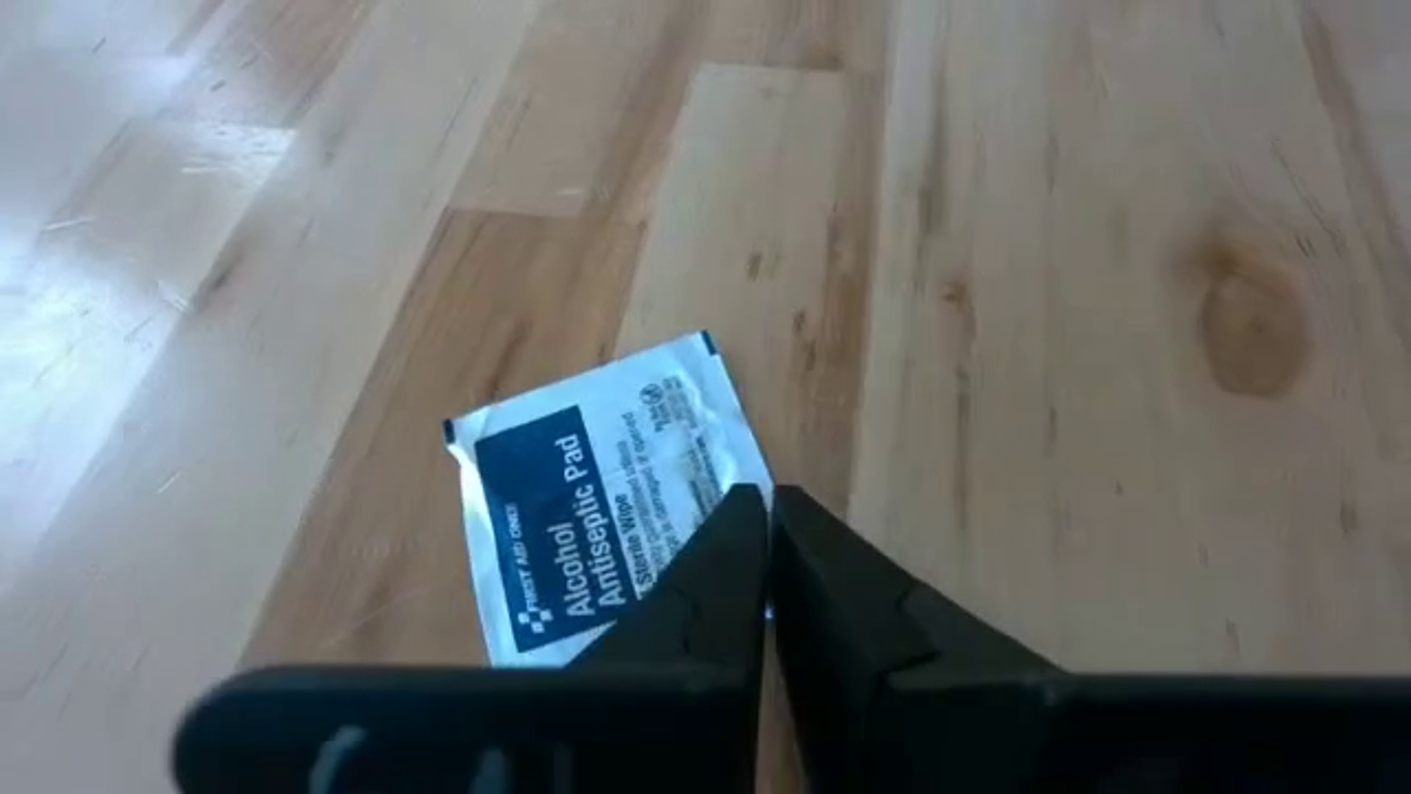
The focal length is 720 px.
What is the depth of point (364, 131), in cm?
15.0
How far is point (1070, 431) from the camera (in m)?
0.108
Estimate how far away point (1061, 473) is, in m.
0.105
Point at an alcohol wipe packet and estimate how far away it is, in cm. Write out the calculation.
Position in the image: (605, 459)
Opposite edges: (470, 554), (759, 453)
Apparent span = √((759 − 470)² + (554 − 453)²) = 306 px
Real span ≈ 4.6 cm
Distance from the camera = focal length × real span ÷ apparent span = 720 × 4.6 ÷ 306 = 10.8 cm
